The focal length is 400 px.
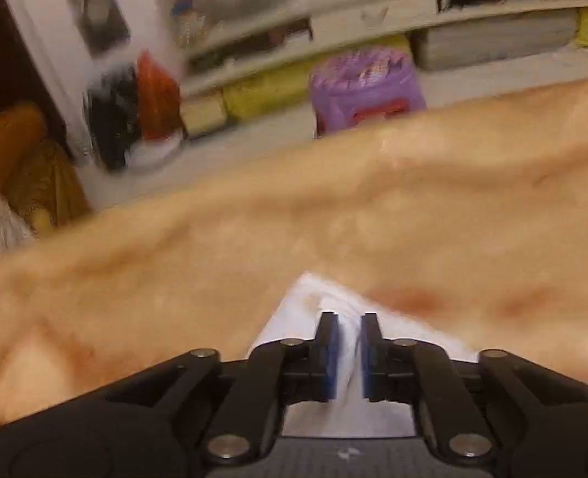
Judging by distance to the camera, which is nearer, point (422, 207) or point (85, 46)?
point (422, 207)

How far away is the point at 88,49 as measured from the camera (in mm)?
1701

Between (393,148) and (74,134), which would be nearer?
(393,148)

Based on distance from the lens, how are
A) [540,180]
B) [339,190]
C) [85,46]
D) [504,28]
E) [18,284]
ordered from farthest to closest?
[85,46]
[504,28]
[18,284]
[339,190]
[540,180]

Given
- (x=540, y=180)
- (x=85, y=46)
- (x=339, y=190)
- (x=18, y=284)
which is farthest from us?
(x=85, y=46)

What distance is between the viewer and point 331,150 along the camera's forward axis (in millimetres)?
310

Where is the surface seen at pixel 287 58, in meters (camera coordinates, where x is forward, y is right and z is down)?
(1.452, -0.038, -0.682)

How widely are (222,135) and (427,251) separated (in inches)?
57.84

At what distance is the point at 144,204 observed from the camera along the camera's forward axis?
351 mm

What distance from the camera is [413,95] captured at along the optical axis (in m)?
0.879

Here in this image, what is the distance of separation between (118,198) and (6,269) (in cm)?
123.0

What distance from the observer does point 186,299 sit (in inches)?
9.53

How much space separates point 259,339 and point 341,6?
147.4 centimetres

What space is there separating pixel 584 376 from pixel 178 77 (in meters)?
1.812

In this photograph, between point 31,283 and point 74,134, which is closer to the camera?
point 31,283

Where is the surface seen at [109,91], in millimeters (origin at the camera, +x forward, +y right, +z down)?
(1683, -876, -668)

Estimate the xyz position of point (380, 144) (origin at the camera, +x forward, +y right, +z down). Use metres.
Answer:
(0.295, 0.064, -0.071)

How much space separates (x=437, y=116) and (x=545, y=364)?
222 millimetres

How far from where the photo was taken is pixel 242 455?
5.6 centimetres

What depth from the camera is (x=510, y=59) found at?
1368 millimetres

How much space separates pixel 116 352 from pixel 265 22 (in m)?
1.479

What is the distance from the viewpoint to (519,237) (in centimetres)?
19.1

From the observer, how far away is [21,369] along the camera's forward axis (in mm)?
247
